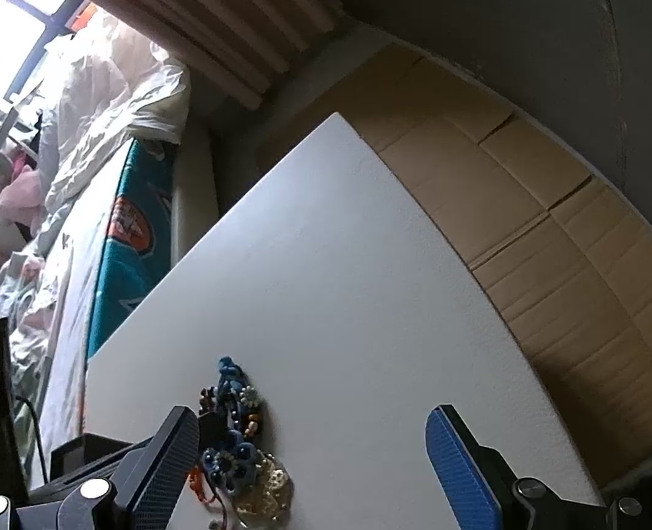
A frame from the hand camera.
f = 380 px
1. Can you tell how far the spot at pixel 482,273 is from the camera?
approximately 25.2 inches
2. Distance, the spot at pixel 413,199 to the spot at pixel 367,52?
approximately 51.8 inches
3. The spot at pixel 482,273 to the spot at pixel 155,83, how far?
approximately 49.5 inches
4. Would you say the spot at pixel 155,83 or the spot at pixel 413,199 is farther from the camera?
the spot at pixel 155,83
5. What's the camera's distance to the spot at pixel 368,56?
approximately 49.5 inches
